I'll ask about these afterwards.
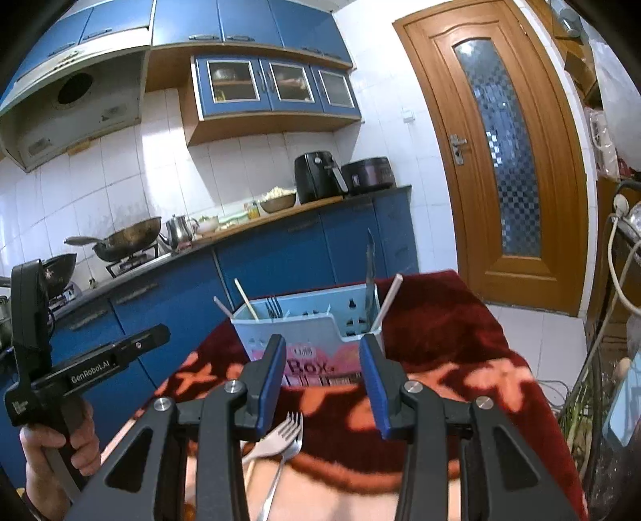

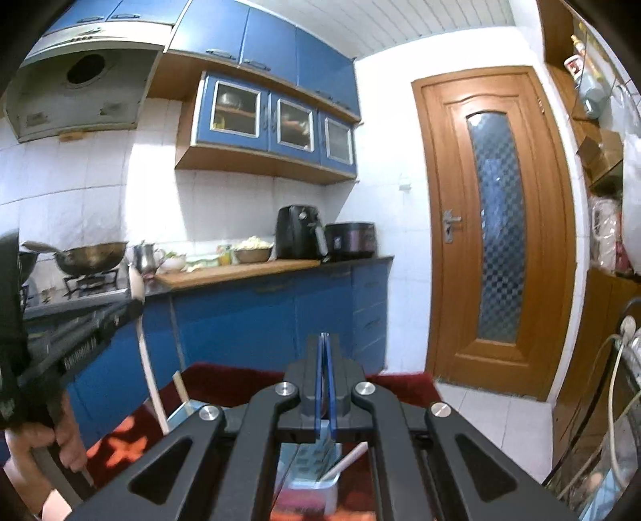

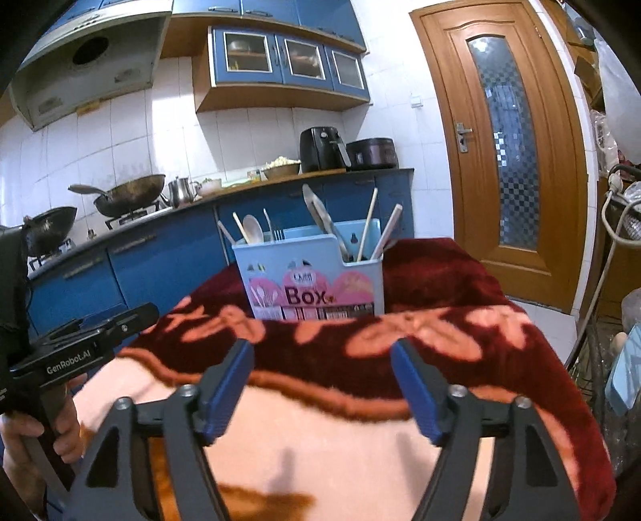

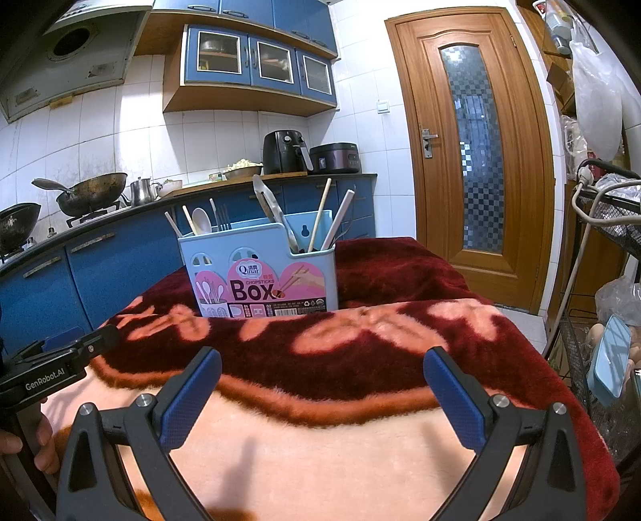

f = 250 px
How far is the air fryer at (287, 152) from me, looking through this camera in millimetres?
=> 1167
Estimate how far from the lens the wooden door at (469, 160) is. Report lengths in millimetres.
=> 1073
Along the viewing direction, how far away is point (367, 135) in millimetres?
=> 1394
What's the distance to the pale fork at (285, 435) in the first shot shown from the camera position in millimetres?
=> 227
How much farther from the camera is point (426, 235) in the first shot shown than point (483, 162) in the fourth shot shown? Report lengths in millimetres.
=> 458
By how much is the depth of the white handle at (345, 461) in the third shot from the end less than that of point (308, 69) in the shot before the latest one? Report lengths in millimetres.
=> 822
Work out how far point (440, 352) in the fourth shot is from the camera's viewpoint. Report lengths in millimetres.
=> 98
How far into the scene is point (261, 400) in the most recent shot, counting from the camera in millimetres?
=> 158
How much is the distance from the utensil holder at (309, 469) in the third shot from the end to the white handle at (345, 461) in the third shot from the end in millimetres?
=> 93
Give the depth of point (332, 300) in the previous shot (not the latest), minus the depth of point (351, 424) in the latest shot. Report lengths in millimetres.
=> 168
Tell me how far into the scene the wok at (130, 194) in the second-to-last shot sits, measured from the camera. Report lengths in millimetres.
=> 621
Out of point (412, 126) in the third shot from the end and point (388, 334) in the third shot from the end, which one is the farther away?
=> point (388, 334) in the third shot from the end
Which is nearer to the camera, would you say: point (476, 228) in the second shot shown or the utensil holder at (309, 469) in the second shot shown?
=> utensil holder at (309, 469) in the second shot shown
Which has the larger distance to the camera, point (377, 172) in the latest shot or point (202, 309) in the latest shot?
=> point (377, 172) in the latest shot
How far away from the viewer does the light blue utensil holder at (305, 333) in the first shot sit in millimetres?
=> 278
